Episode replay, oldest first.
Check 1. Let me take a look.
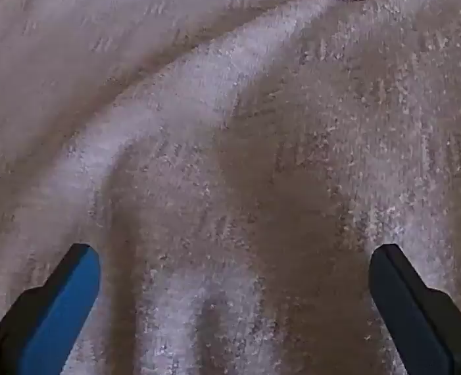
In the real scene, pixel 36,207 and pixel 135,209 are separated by 2.7 inches, point to point.
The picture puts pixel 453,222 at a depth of 5.2 inches.
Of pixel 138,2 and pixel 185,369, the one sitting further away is pixel 138,2.
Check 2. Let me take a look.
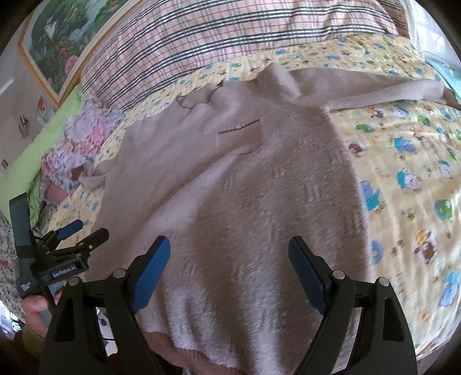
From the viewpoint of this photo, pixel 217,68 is 17.4 inches away.
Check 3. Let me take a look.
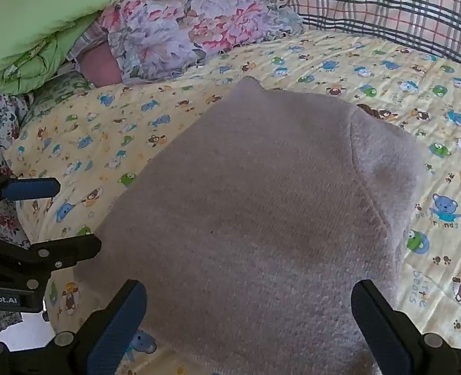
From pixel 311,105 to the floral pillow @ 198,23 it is 15.6 inches.
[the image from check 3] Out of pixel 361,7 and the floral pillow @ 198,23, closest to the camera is pixel 361,7.
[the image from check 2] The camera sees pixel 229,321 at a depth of 4.6 inches.
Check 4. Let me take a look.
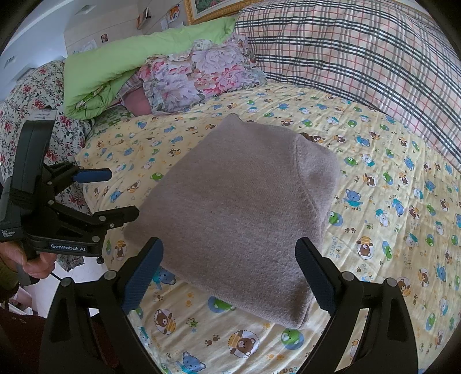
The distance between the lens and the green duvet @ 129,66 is 14.5 inches.
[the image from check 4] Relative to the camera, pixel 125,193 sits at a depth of 11.0 inches.
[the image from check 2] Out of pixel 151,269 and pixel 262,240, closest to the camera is pixel 151,269.
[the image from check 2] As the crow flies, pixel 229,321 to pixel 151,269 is 3.4 inches.
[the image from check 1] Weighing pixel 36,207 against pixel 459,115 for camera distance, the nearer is pixel 459,115.
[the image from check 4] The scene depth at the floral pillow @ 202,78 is 19.7 inches.
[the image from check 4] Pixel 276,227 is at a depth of 6.2 inches.
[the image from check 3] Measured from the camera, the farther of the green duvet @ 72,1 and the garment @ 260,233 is the green duvet.
